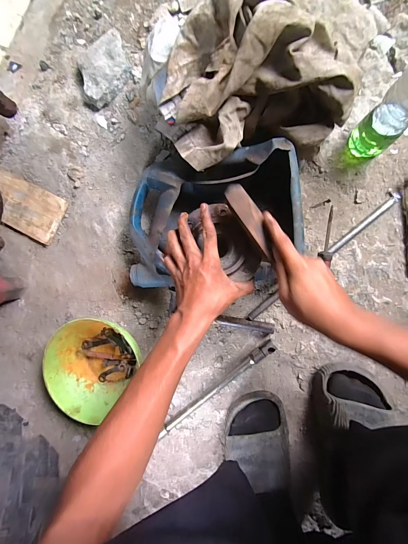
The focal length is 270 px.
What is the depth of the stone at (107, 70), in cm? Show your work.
Endpoints: (104, 34), (103, 107)
Real size ≈ 14.7 cm
Apparent size = √((104 - 103)² + (107 - 34)²) = 73 px
Depth = focal length × real size / apparent size = 270 × 14.7 / 73 = 54.4 cm
